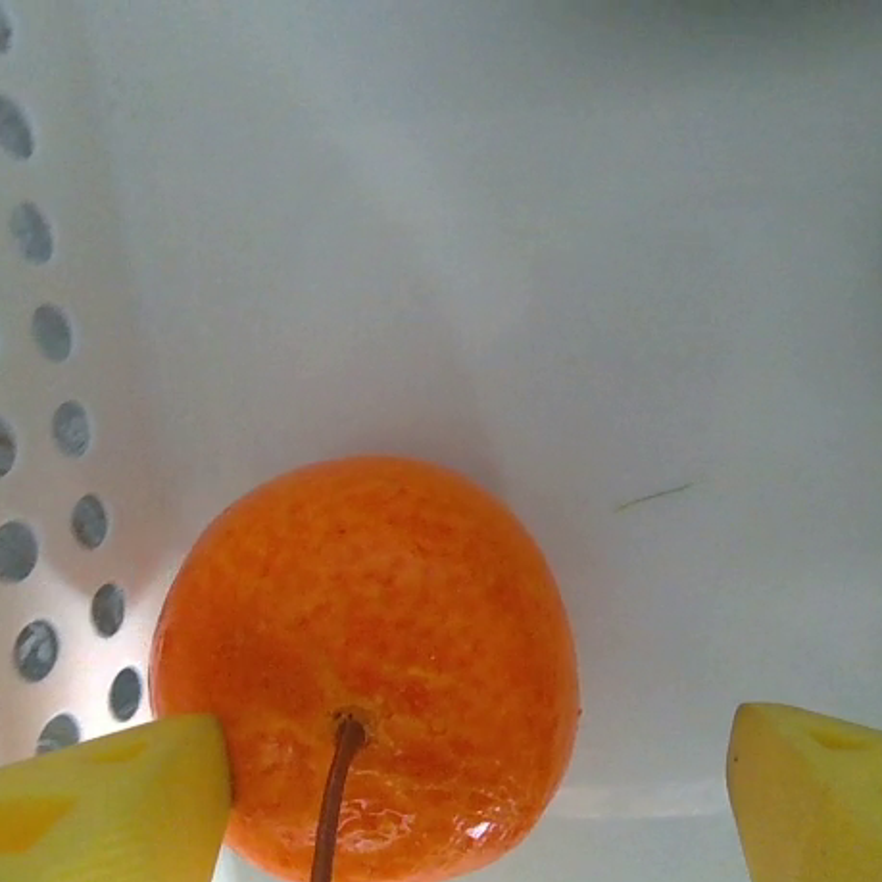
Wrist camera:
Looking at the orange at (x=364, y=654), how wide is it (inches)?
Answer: 1.9
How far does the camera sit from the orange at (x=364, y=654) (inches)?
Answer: 3.7
